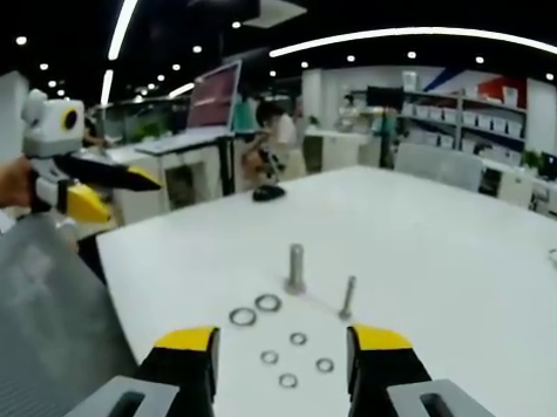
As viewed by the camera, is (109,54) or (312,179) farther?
(109,54)

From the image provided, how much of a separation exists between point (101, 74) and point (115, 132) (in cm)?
128.7

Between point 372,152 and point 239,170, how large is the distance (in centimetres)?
203.2

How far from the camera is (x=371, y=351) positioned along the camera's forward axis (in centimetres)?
7.8

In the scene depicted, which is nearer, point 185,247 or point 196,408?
point 196,408

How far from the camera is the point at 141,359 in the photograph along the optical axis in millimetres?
203

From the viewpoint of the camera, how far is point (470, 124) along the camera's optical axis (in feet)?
9.984

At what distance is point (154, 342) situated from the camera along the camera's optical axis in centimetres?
22.7

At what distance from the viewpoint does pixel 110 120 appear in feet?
11.715

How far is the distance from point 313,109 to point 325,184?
174.08 inches

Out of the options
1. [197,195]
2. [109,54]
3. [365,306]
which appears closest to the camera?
[365,306]

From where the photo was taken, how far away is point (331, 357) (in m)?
0.220

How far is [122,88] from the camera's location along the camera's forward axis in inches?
148.89

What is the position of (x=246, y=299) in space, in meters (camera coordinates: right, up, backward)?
(-0.042, -0.120, -0.312)

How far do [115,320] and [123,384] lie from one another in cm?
28.8

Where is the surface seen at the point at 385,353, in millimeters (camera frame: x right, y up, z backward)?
(41, -54, -76)

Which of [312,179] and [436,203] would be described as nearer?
[436,203]

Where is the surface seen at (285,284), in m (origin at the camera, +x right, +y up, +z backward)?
(0.010, -0.108, -0.344)

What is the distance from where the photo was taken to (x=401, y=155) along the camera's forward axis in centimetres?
106.3

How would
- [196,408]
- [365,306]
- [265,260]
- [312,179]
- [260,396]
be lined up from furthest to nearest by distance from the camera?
[312,179] > [265,260] > [365,306] > [260,396] > [196,408]

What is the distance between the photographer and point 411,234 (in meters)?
0.485

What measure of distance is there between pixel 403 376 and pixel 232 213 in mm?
564

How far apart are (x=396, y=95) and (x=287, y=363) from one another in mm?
3616
